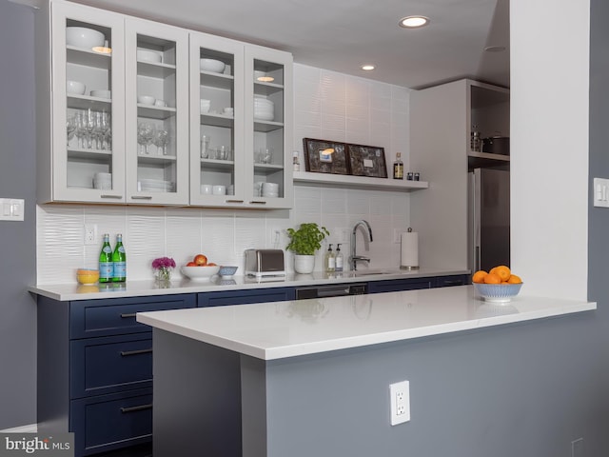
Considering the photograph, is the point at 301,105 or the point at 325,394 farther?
the point at 301,105

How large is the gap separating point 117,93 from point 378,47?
1.73 metres

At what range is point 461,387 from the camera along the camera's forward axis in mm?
1739

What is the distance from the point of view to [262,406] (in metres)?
1.34

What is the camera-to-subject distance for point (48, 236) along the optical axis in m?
3.22

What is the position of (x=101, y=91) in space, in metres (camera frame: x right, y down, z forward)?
(-1.10, -0.74, 3.12)

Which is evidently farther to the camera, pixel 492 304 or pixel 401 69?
pixel 401 69

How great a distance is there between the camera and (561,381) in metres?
2.09

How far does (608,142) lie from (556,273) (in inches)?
21.5

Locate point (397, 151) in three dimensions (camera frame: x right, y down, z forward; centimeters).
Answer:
(79, -65, 487)

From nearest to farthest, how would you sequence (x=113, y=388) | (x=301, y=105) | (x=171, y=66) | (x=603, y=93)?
1. (x=603, y=93)
2. (x=113, y=388)
3. (x=171, y=66)
4. (x=301, y=105)

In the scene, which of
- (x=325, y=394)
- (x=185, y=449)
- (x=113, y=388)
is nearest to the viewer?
(x=325, y=394)

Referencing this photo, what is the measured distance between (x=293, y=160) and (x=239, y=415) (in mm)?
2662

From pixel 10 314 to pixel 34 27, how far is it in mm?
1579

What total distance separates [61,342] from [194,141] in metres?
1.34

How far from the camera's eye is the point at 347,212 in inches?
179

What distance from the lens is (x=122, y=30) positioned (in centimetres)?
316

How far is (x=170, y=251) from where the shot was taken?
3637 mm

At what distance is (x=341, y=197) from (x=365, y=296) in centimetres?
228

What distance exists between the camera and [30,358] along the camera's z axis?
3129 mm

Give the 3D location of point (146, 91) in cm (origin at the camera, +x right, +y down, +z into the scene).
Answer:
(-93, -80, 338)

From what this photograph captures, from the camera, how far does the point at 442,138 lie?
4672 millimetres

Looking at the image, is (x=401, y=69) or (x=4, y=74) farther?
(x=401, y=69)
